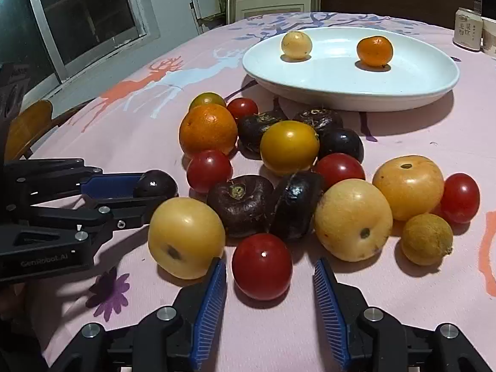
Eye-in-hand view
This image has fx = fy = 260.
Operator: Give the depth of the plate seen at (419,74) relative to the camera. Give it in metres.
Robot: 0.262
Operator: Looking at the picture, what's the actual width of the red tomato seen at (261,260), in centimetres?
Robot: 2.8
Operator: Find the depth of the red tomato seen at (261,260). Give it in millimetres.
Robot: 112
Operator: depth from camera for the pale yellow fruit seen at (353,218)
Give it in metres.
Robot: 0.114
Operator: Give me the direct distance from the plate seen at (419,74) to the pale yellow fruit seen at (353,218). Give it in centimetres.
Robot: 26.5
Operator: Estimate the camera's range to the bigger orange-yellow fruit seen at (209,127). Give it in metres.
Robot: 0.181
